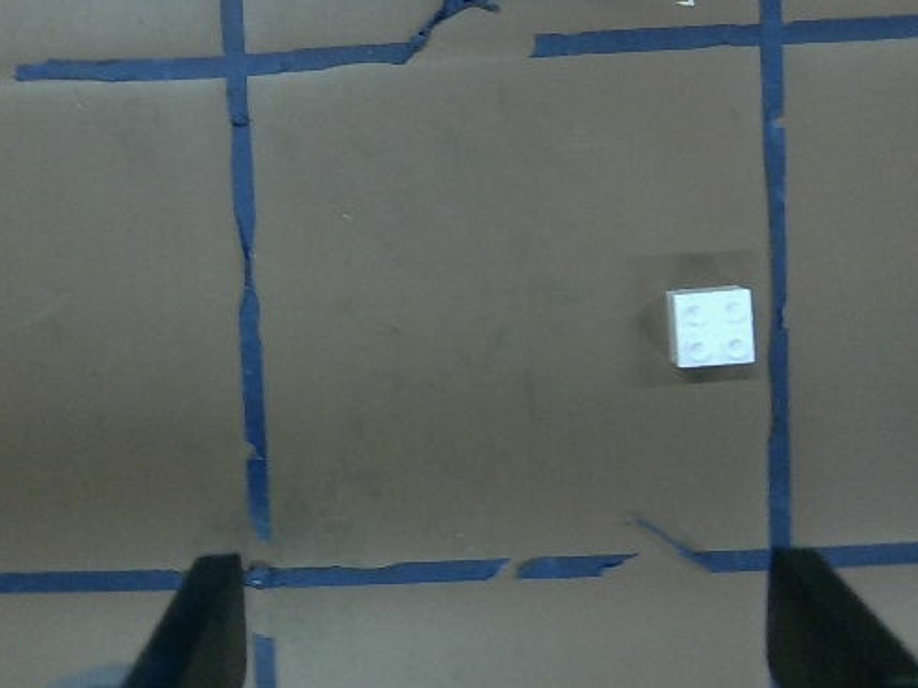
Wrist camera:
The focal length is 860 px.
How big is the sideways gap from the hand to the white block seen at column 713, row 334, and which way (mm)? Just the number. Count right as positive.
+105
